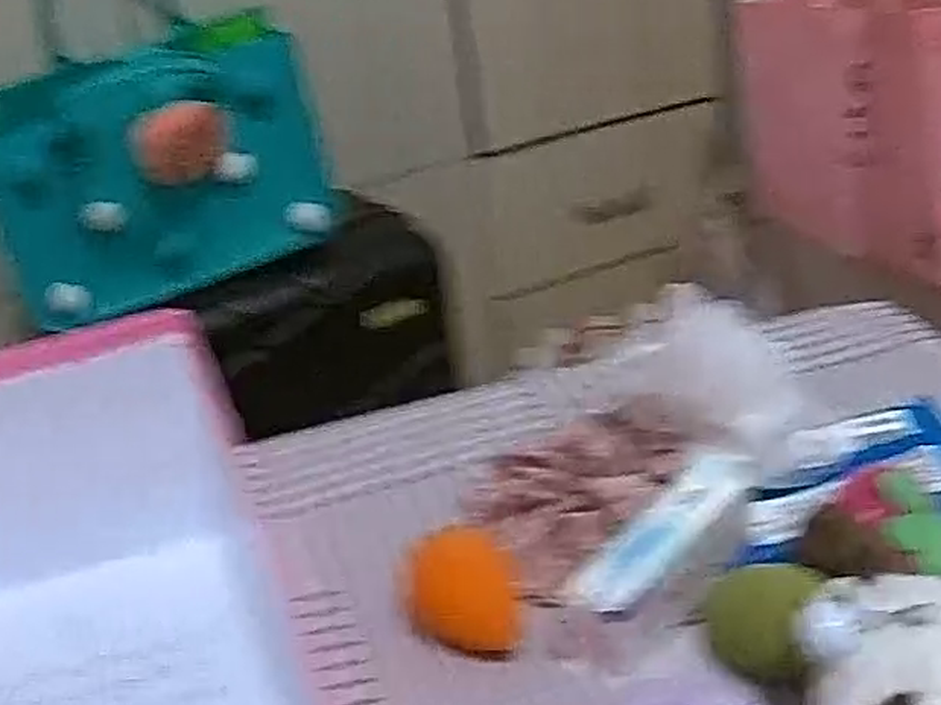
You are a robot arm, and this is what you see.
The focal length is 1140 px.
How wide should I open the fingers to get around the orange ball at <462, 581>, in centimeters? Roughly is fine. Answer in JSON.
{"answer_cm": 4}
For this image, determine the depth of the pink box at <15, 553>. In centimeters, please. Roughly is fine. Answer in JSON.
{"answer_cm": 47}
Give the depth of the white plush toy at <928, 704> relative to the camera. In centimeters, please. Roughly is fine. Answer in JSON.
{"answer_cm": 29}
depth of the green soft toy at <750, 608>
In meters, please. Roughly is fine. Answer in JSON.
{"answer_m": 0.38}
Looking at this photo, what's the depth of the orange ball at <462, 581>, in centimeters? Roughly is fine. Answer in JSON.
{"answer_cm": 40}
